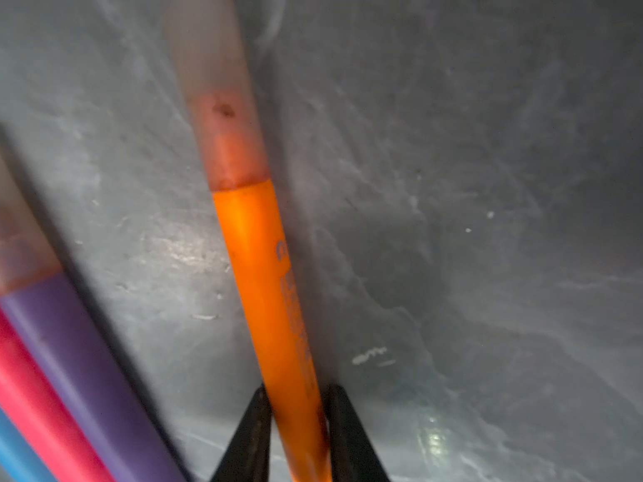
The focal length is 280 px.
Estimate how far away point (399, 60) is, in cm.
6.6
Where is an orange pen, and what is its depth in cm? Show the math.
Position in the image: (289, 373)
Endpoints: (228, 252), (285, 240)
Size in pixels = sqrt((285 - 228)^2 + (252 - 240)^2) = 58 px
Physical size: about 1.5 cm
Depth = focal length * physical size / size in pixels = 280 * 1.5 / 58 = 7.2 cm
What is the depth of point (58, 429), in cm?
8.5
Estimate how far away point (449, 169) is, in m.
0.073
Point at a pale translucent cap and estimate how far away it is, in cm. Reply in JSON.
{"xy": [1, 231], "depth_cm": 6.8}
